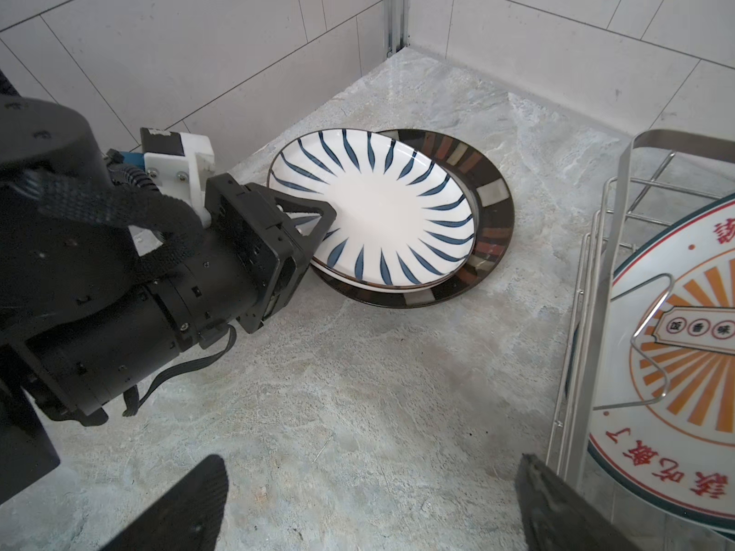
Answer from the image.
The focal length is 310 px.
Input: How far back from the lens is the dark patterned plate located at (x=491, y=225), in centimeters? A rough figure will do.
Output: 31
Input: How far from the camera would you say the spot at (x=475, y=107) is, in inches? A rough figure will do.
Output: 17
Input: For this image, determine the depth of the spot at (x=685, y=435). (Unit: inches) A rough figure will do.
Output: 6
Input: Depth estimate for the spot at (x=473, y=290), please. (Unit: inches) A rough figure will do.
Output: 12
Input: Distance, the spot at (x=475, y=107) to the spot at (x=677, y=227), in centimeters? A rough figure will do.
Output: 29
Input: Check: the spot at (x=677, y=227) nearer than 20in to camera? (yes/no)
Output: Yes.
